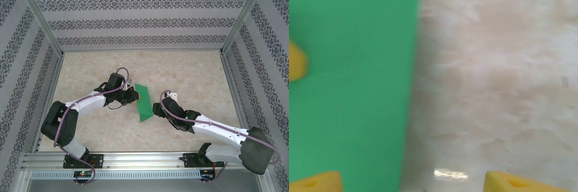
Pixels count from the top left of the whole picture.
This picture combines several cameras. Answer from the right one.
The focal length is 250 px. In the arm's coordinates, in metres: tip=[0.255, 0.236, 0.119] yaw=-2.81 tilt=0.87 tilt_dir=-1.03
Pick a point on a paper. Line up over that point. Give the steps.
Paper: pixel (343, 94)
Where the gripper would land: (446, 187)
Error right in the picture ≈ -0.053 m
Error up in the picture ≈ 0.054 m
Picture right, in the arm's axes = (cos(yaw), sin(yaw)) = (cos(-2.81), sin(-2.81)) = (-0.946, -0.326)
Picture up, in the arm's axes = (-sin(yaw), cos(yaw)) = (0.326, -0.946)
Move = error right × picture right + error up × picture up = -0.053 × (-0.946, -0.326) + 0.054 × (0.326, -0.946) = (0.068, -0.034) m
New position = tip + move = (0.255, 0.236) + (0.068, -0.034) = (0.323, 0.202) m
Distance to move = √(0.068² + (-0.034)²) = 0.076 m
Lined up to begin with (within 0.02 m)? 0.076 ≥ 0.02, so no
